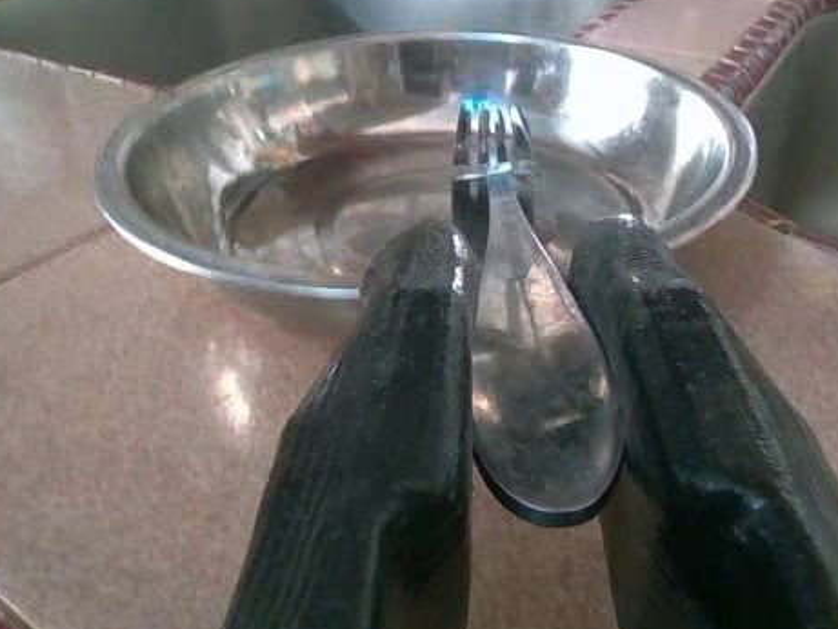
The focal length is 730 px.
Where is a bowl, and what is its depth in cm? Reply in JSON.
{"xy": [264, 175], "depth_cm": 20.5}
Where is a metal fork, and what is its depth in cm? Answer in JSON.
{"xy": [548, 439], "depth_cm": 7.6}
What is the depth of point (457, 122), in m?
0.23
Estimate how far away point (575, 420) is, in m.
0.08
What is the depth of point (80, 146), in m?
0.24
